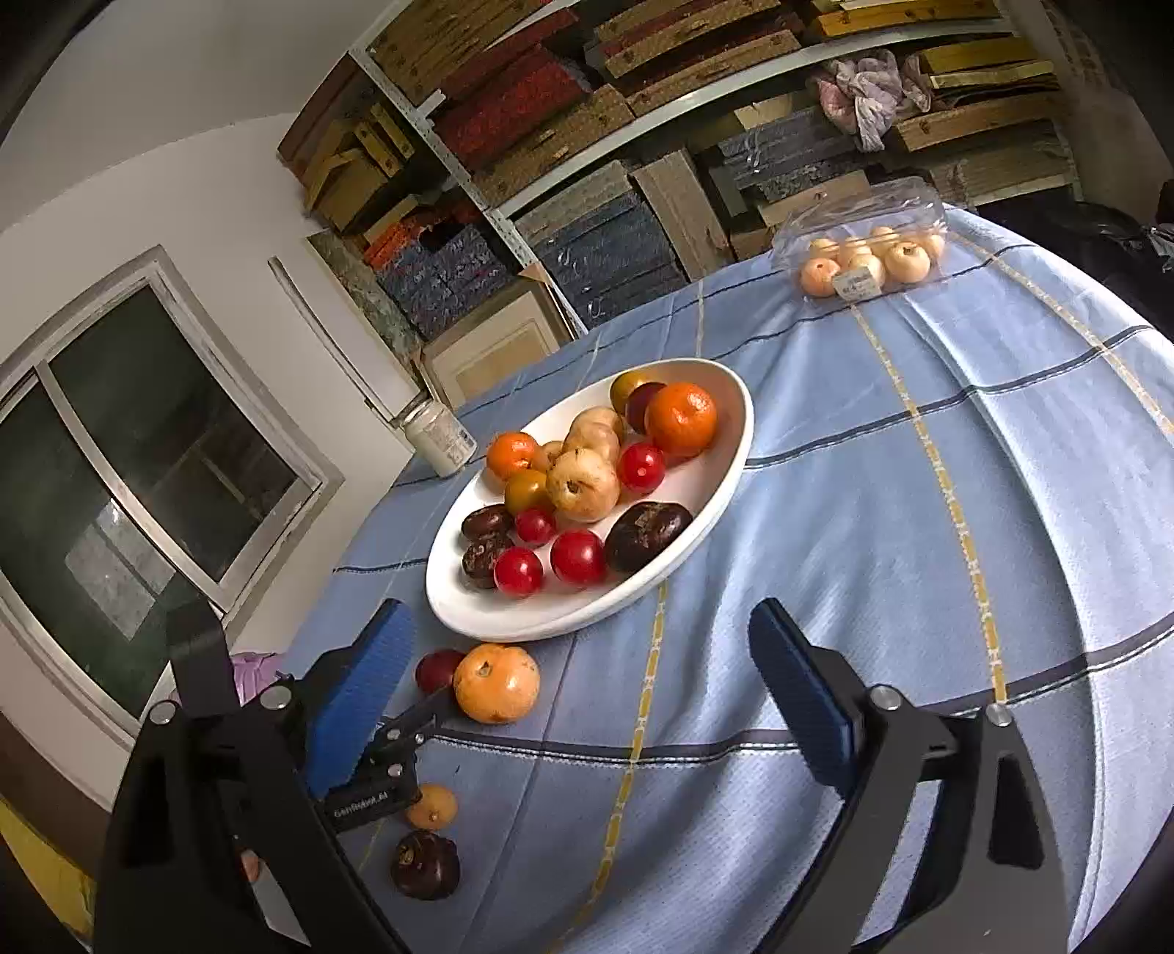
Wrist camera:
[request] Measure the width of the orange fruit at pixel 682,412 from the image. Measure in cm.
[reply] Approximately 4.4 cm
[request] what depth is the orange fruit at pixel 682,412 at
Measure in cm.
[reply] Approximately 26.3 cm
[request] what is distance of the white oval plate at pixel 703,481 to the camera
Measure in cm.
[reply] Approximately 25.9 cm
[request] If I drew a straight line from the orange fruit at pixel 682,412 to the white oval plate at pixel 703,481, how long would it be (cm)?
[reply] Approximately 4.3 cm
